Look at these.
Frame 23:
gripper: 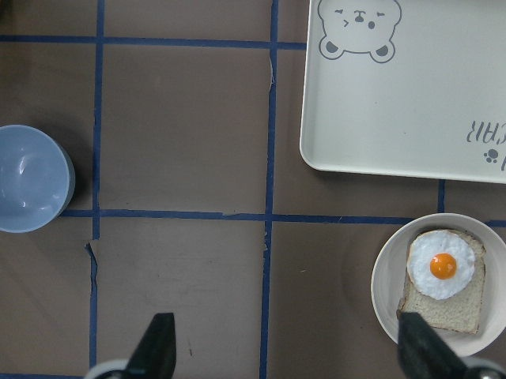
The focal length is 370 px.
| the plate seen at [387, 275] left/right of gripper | right |
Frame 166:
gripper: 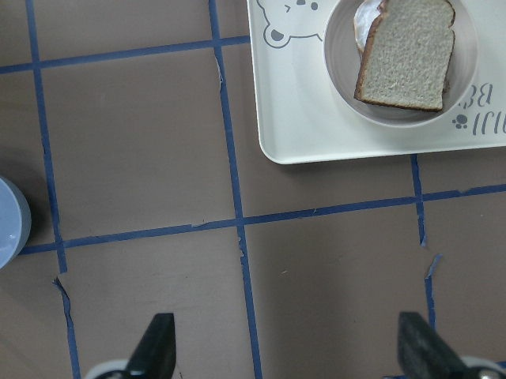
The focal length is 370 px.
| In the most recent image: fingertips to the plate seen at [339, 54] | 9.8 cm to the right / 20.1 cm up / 34.1 cm forward |
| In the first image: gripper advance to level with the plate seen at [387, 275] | 33.4 cm |
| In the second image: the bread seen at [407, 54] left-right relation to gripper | right |
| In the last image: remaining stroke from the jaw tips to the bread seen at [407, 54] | 30.2 cm |
